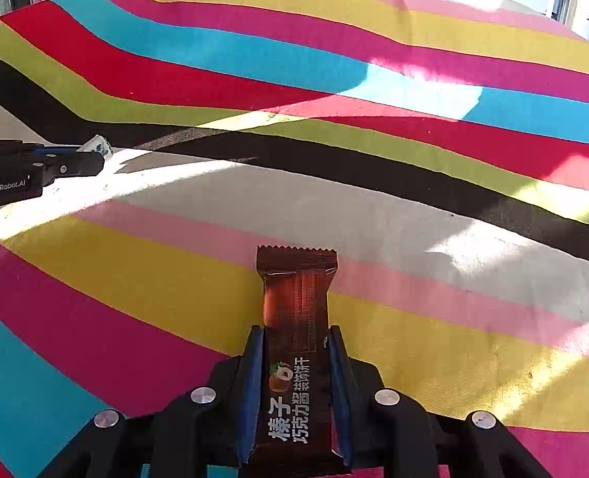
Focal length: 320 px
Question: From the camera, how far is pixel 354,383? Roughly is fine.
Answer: Roughly 8 centimeters.

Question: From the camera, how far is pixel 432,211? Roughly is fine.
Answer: Roughly 19 centimeters.

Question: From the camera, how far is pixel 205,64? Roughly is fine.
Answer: Roughly 33 centimeters.

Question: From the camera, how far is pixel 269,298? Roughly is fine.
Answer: Roughly 12 centimeters.

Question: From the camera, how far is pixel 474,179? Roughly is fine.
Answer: Roughly 21 centimeters.

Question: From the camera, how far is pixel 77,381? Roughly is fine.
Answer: Roughly 11 centimeters.

